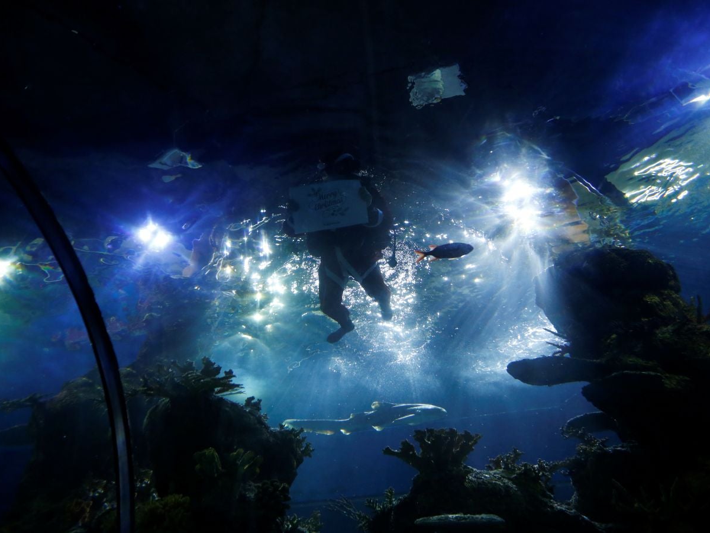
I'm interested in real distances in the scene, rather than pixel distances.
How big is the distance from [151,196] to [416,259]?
7.70 m

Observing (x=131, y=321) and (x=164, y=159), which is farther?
(x=131, y=321)

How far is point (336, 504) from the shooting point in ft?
38.3

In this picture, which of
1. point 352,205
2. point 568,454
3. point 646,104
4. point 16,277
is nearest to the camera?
point 352,205

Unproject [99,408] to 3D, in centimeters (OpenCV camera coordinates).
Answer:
(-709, 393, 906)

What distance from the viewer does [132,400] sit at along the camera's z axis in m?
9.32

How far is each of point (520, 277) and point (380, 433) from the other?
22147mm

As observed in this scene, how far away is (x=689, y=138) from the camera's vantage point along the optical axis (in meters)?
7.66

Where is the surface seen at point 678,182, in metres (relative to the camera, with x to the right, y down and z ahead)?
(9.66, -2.50, 9.39)

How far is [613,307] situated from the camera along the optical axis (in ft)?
23.9

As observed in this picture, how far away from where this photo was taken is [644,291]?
7.10 metres

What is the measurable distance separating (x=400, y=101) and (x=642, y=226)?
438 inches

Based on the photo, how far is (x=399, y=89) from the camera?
16.4 feet

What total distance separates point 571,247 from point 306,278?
9.22m

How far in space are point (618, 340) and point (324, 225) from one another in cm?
674

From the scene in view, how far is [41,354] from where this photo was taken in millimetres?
21389

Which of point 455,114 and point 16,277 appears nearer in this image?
point 455,114

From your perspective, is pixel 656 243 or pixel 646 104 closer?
pixel 646 104

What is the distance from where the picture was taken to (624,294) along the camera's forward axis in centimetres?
724

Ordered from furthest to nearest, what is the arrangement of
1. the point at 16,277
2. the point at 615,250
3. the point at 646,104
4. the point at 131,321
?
1. the point at 131,321
2. the point at 16,277
3. the point at 615,250
4. the point at 646,104

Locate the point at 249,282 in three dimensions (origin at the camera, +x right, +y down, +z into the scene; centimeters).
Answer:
(-390, 58, 1203)

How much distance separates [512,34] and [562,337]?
777 cm

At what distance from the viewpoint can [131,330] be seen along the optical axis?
14.6 m
